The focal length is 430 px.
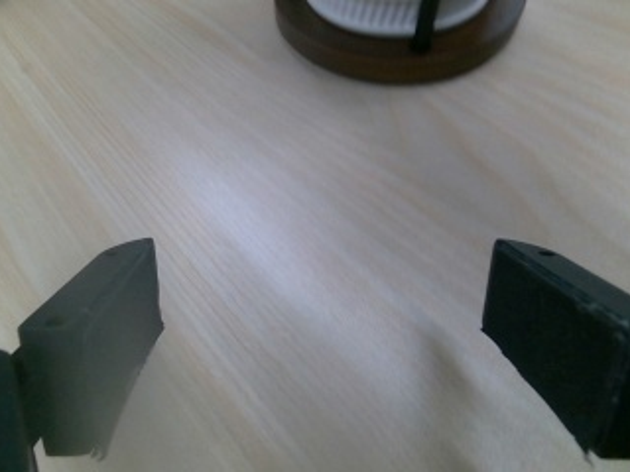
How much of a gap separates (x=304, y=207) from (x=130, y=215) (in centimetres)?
6.1

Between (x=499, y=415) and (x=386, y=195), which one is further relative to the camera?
(x=386, y=195)

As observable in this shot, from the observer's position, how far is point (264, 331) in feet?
0.413

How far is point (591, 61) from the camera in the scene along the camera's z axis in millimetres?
180

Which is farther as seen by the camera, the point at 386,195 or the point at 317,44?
the point at 317,44

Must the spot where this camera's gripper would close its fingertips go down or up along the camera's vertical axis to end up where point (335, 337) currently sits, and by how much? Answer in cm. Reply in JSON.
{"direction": "down", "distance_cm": 2.3}

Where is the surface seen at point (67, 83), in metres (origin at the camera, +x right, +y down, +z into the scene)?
(-0.108, -0.067, 0.179)

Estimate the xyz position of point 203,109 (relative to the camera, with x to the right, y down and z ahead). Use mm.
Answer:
(-45, -51, 170)

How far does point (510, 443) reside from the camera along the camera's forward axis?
0.367 ft

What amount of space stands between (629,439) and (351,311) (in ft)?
0.233

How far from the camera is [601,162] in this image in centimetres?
15.5

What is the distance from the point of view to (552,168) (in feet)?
0.506

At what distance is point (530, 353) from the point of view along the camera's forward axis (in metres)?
0.085

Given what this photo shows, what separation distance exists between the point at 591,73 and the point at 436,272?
0.112 meters

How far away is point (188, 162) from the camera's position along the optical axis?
0.157 metres

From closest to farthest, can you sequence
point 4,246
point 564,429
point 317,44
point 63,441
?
1. point 63,441
2. point 564,429
3. point 4,246
4. point 317,44

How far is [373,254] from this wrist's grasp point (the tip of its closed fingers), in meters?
0.031

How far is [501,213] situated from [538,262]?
0.066 meters

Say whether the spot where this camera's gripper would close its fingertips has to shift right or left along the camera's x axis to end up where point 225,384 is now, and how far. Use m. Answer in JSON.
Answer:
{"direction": "left", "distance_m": 0.025}

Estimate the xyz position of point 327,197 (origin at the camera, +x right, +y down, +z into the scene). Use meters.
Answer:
(0.004, -0.013, 0.149)

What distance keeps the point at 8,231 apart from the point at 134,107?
68mm

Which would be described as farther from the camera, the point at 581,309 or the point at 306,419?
the point at 306,419

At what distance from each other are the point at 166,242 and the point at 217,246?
0.018m

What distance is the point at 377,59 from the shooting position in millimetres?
166

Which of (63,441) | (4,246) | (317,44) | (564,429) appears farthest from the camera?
(317,44)

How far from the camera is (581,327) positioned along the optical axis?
0.072 meters

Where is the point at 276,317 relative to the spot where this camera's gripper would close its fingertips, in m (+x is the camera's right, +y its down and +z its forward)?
(-0.012, 0.018, 0.015)
